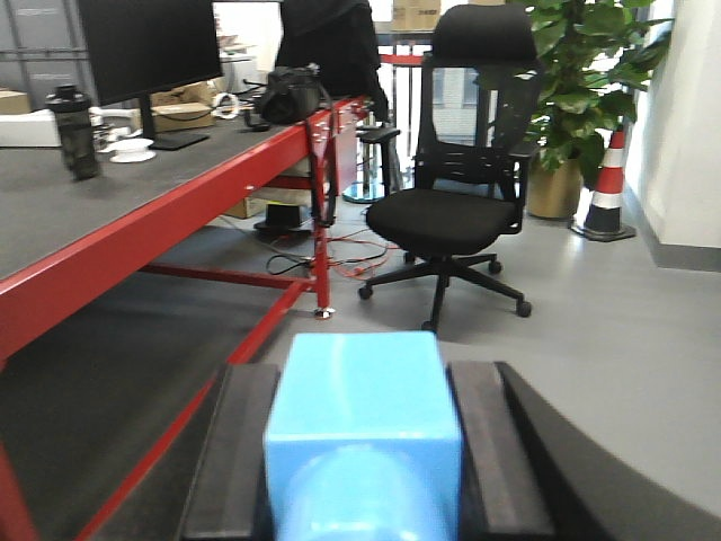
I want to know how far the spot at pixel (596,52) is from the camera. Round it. It's roughly 2.5 m from the lens.
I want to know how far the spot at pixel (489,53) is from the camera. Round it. It's roughly 2.1 m from the lens.
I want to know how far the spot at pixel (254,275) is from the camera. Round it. It's roughly 2.2 m from the lens.
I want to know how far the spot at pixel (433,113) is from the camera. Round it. It's roughly 2.2 m from the lens.
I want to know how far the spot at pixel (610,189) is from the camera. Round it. It's roughly 2.6 m from the lens.
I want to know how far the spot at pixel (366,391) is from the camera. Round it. It's roughly 0.1 m from the lens.
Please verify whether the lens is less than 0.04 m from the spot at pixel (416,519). No
